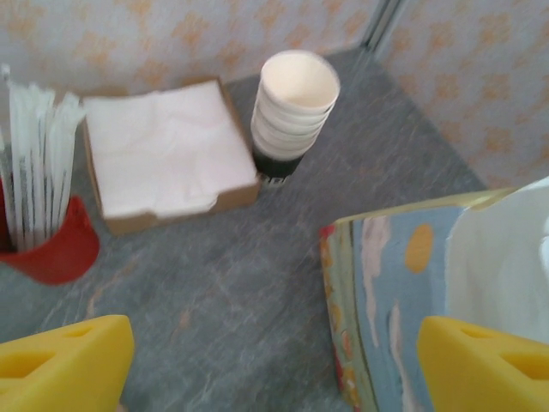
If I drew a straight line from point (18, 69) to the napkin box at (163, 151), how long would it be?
208 mm
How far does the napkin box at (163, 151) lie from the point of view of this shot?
474 mm
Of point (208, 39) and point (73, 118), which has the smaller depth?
point (73, 118)
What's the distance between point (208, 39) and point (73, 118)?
324 mm
